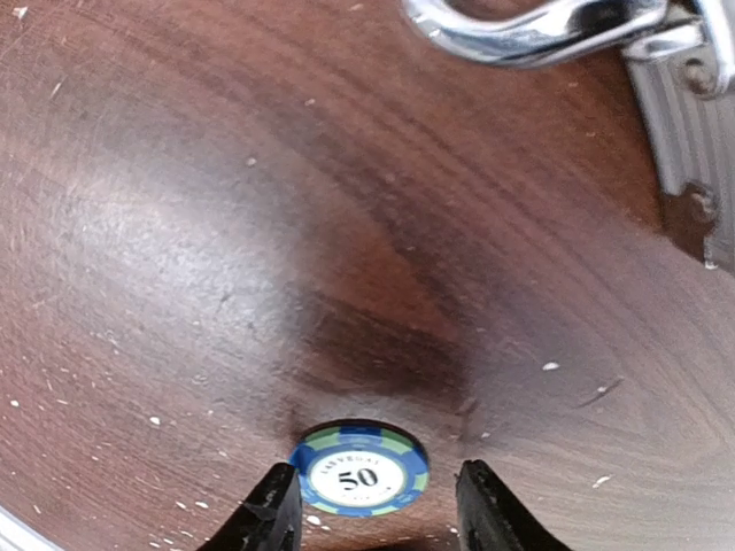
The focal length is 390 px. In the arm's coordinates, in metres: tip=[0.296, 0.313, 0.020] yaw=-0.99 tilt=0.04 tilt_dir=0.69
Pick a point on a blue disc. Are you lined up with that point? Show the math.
Blue disc: pixel (361, 470)
Going straight down, the gripper lands at: (378, 469)
Gap right in the image ≈ -0.004 m
Gap up in the image ≈ 0.001 m
Image right, in the arm's axes = (cos(yaw), sin(yaw)) = (cos(-0.99), sin(-0.99)) = (0.549, -0.836)
Image up, in the arm's axes = (-sin(yaw), cos(yaw)) = (0.836, 0.549)
Move = gap right · image right + gap up · image up = -0.004 · (0.549, -0.836) + 0.001 · (0.836, 0.549) = (-0.001, 0.004) m
Target = tip + move = (0.296, 0.313) + (-0.001, 0.004) = (0.295, 0.317) m
Distance to move = √((-0.001)² + 0.004²) = 0.004 m
Lined up (within 0.02 m)? 0.004 < 0.02, so yes
